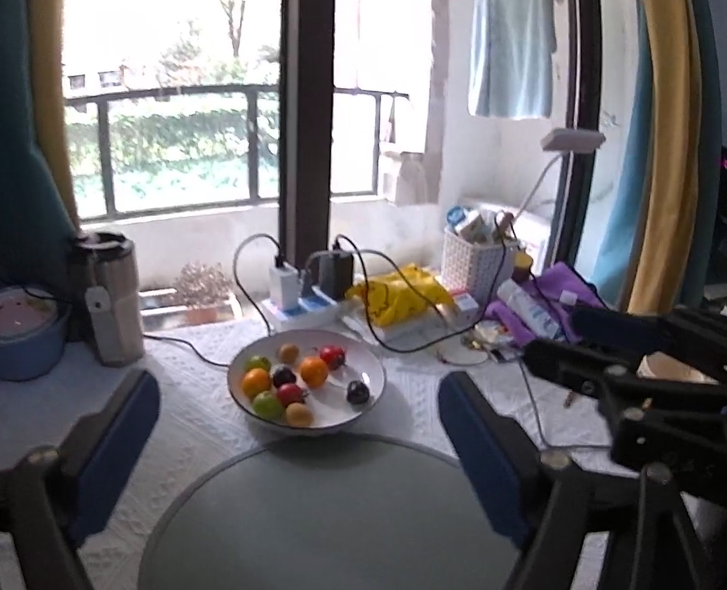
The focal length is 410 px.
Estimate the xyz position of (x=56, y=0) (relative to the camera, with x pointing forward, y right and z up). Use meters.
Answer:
(0.248, -0.316, 0.320)

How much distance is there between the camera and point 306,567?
0.850 ft

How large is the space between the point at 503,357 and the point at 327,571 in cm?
37.0

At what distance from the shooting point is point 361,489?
0.34 meters

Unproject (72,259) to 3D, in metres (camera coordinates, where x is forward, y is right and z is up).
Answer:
(0.371, -0.329, 0.037)

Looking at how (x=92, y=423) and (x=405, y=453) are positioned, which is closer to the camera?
(x=92, y=423)

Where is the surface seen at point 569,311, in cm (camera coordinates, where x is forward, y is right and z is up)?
(56.3, 31.9, -2.9)

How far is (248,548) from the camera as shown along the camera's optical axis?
266mm

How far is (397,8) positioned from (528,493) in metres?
2.44

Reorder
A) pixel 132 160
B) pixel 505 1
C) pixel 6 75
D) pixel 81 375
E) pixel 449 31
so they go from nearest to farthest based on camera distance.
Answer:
pixel 6 75, pixel 81 375, pixel 505 1, pixel 132 160, pixel 449 31

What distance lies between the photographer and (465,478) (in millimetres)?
353

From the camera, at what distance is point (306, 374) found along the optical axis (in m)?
0.45

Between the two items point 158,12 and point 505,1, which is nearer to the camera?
point 158,12

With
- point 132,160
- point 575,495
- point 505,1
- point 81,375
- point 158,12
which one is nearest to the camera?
point 575,495

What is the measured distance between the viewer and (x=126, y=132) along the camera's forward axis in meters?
1.55

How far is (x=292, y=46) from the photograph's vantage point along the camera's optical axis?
51.8 centimetres

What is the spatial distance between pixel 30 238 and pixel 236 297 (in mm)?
1467

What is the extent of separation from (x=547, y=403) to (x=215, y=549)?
15.55 inches

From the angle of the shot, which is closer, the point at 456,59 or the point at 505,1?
the point at 505,1

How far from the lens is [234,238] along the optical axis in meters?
1.90

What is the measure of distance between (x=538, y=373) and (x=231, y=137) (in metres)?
1.98

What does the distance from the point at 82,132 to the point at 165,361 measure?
164.0 cm

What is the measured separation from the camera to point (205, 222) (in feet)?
5.94
